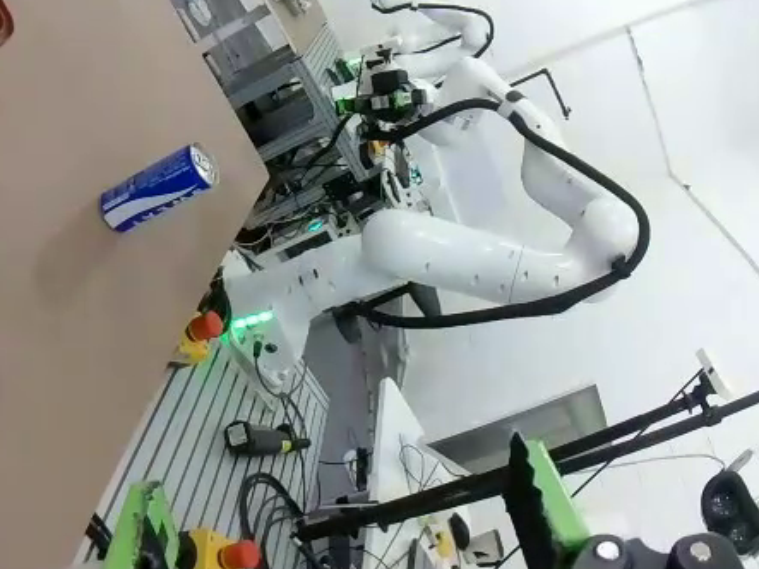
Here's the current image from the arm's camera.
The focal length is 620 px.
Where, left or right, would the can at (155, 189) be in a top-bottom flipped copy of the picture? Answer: left
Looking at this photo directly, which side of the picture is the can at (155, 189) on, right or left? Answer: left
